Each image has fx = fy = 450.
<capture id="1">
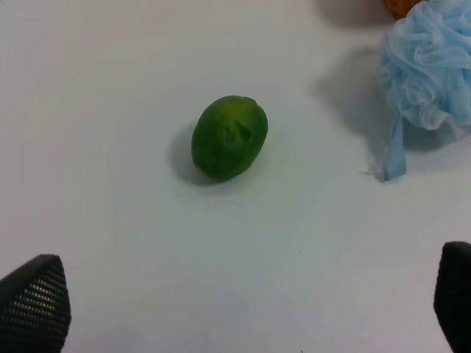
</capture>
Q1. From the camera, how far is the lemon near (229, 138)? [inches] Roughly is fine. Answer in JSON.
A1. {"estimate_in": 12}

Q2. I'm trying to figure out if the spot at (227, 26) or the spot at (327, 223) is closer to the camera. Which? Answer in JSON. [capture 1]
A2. {"estimate": "spot at (327, 223)"}

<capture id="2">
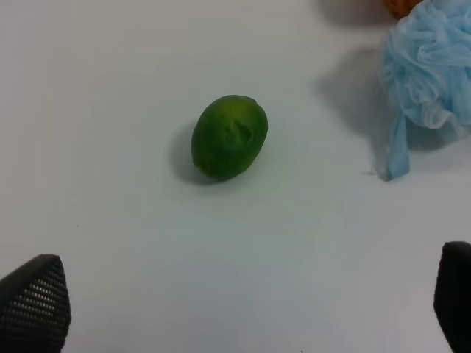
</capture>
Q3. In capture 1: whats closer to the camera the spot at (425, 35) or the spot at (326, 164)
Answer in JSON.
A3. {"estimate": "spot at (425, 35)"}

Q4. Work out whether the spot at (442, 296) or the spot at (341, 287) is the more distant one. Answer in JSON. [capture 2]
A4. {"estimate": "spot at (341, 287)"}

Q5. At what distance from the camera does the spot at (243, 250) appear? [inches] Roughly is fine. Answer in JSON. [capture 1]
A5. {"estimate_in": 12}

